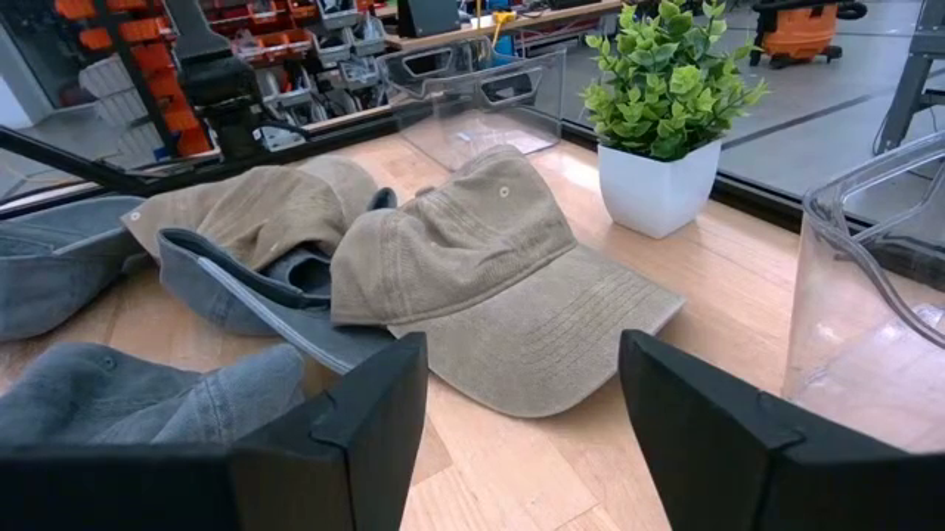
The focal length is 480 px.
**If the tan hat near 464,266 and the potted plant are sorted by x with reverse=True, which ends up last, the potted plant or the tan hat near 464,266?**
The tan hat.

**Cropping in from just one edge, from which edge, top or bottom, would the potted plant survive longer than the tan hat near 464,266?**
Bottom.

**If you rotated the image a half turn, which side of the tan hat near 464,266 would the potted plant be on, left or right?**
Left.

